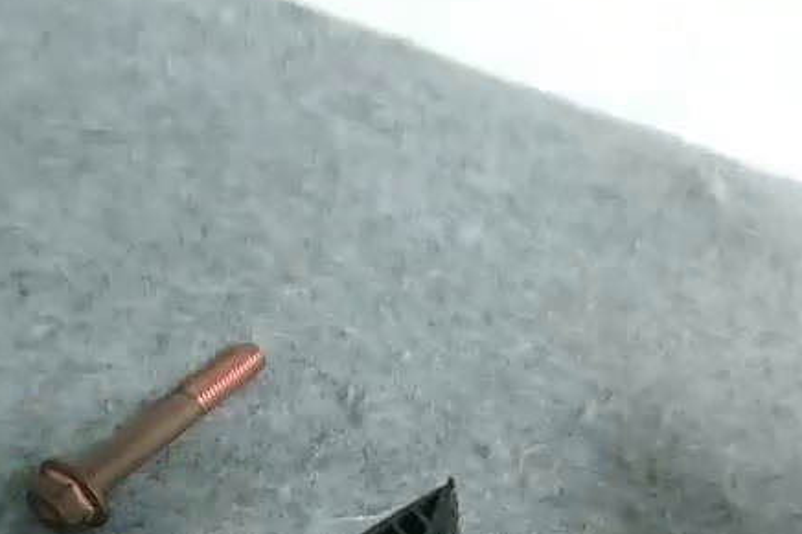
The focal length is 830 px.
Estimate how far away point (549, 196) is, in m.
0.36
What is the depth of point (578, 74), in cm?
39.8
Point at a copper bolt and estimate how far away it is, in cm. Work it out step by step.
Location: (144, 437)
Edge pixels: (39, 513), (251, 380)
Span in pixels = √((251 - 39)² + (513 - 380)²) = 250 px
Physical span ≈ 6.7 cm
Distance from the camera = focal length · physical span / span in pixels = 830 · 6.7 / 250 = 22.2 cm
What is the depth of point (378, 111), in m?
0.35
